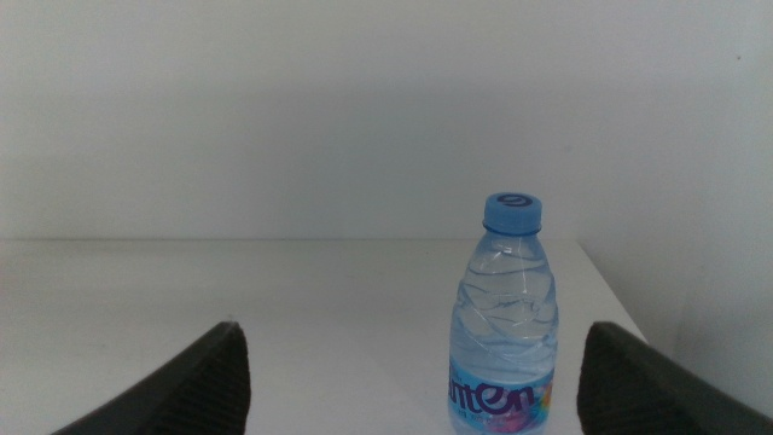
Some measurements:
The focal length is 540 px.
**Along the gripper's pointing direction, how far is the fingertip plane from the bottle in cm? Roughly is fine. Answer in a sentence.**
Only counting the approach direction, the bottle is forward of the fingertip plane by 17 cm.

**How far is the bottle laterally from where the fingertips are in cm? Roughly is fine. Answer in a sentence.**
Seen from the wrist camera, the bottle is offset from the fingertips by 6 cm to the right.

